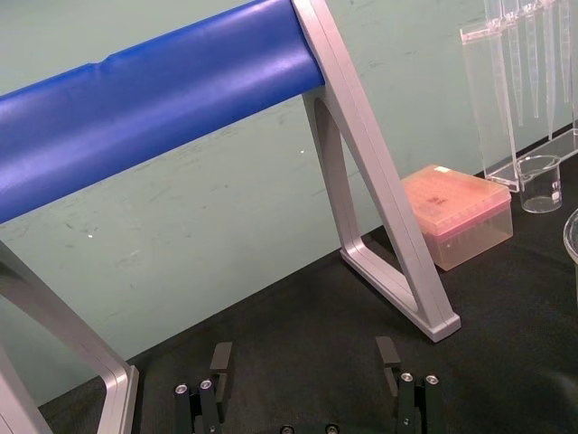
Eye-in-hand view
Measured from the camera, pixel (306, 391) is 26.8 centimetres away.
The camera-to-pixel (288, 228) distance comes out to 67.7 centimetres.
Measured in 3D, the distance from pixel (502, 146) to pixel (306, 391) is 25.9 centimetres.
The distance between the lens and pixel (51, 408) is 38.1 centimetres.
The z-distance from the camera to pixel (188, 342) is 39.1 centimetres.
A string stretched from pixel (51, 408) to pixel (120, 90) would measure 36.1 centimetres.
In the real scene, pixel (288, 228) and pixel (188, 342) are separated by 32.7 centimetres, point to point.
